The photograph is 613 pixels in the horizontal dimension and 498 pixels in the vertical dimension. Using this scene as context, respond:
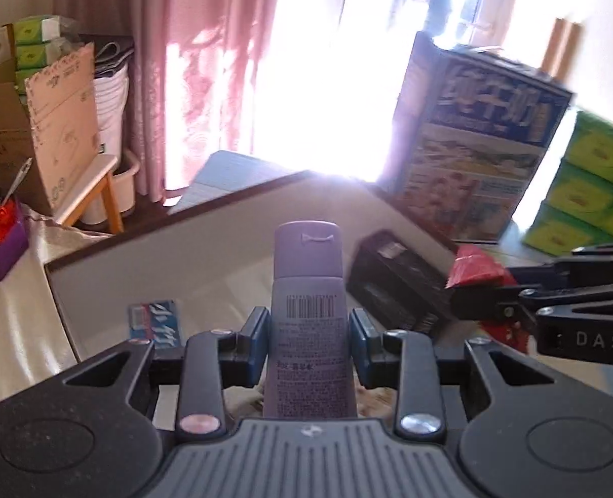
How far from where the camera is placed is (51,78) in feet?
2.487

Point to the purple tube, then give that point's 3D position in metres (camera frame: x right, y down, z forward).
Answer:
(307, 307), at (0.000, 0.021, 0.136)

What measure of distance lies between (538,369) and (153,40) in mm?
1519

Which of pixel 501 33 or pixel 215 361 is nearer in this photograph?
pixel 215 361

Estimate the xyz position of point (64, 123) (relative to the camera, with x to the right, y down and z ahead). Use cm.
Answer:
(-70.5, -35.1, 89.1)

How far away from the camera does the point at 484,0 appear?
3.842ft

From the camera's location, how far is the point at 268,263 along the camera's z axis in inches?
18.14

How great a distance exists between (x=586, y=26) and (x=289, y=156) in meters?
1.292

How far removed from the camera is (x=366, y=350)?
0.107 m

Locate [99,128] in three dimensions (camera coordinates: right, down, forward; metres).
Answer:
(-0.736, -0.412, 1.145)

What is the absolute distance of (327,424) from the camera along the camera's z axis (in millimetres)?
63

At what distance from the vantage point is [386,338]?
0.106 m

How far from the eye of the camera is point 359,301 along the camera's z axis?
17.07 inches

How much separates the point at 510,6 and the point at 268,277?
1.492m

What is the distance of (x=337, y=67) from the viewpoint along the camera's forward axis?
1.458 metres

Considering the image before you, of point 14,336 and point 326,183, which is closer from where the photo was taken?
point 326,183

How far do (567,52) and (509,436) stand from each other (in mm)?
1028

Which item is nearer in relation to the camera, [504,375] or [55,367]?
[504,375]
